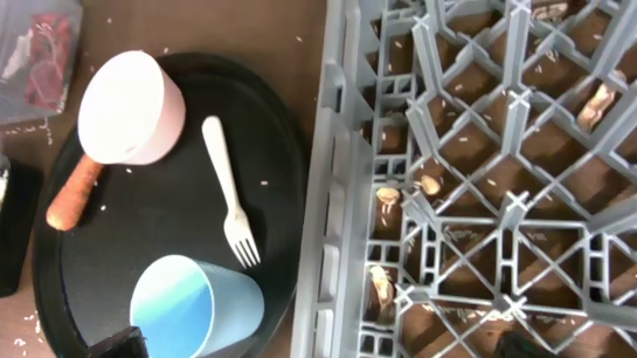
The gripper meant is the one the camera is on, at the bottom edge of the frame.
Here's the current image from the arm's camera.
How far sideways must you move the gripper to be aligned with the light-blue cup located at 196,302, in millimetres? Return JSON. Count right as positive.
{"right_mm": -98}
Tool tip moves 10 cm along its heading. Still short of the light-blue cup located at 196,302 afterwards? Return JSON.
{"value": true}
